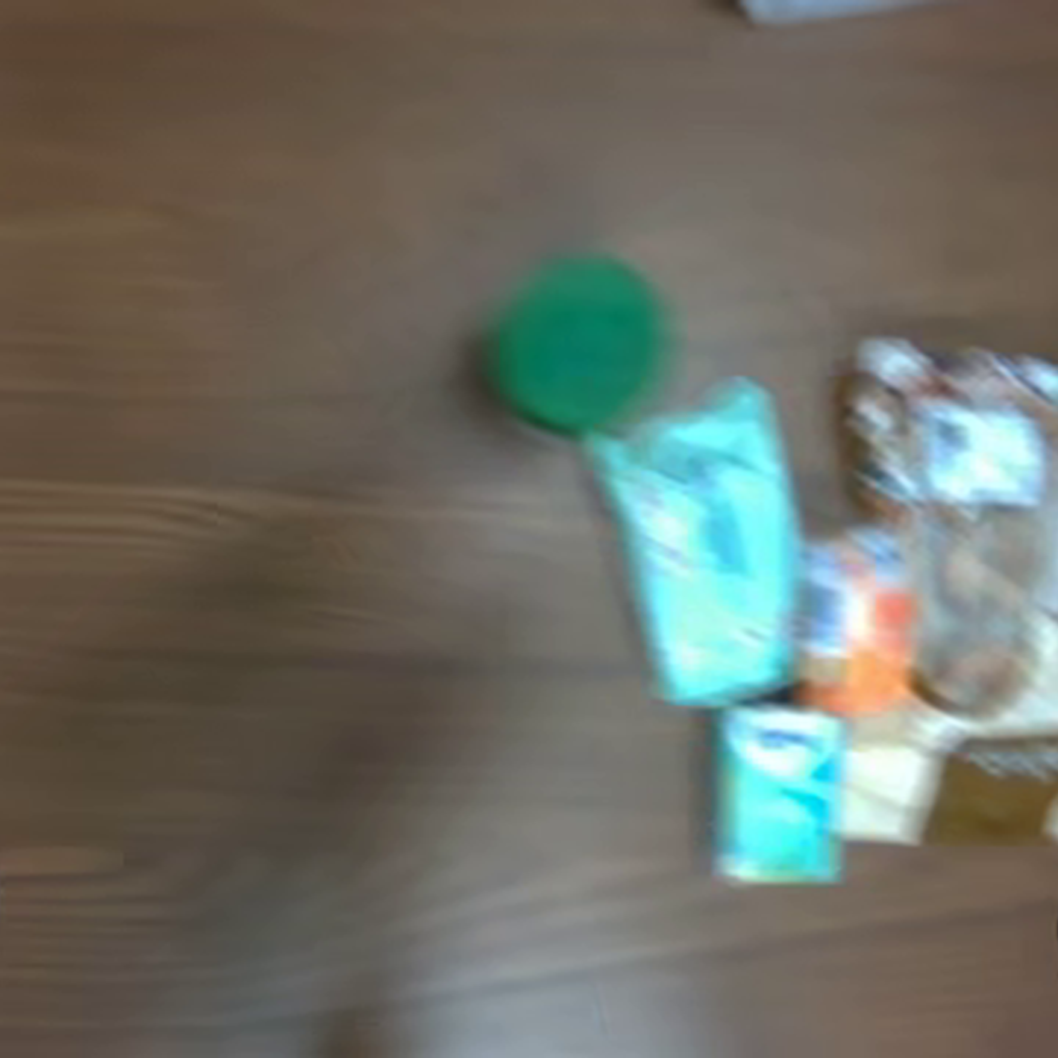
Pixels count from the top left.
Prompt: Guess the length of the packet seen at (697, 486). A rough figure will do. Spell it out.
Response: one hundred twenty-seven millimetres

Prompt: the packet seen at (697, 486) how wide
A rough figure will do. Spell it out.
Response: seventy-four millimetres

